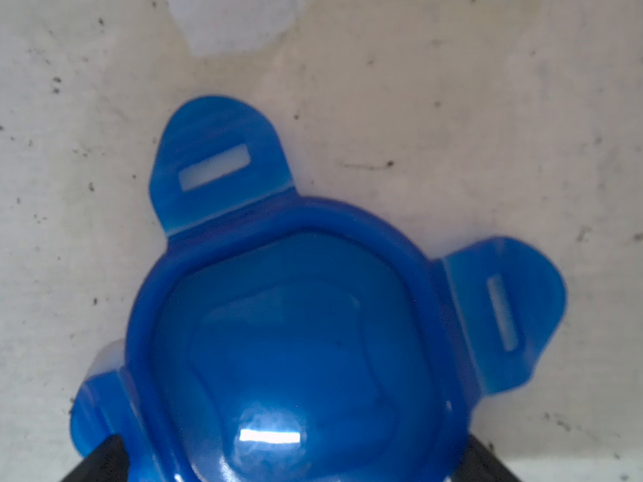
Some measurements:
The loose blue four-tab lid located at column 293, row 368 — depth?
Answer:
85 mm
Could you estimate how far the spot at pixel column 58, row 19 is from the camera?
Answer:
87 mm
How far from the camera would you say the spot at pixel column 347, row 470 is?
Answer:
88 mm
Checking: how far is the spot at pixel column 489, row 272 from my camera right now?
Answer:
89 mm
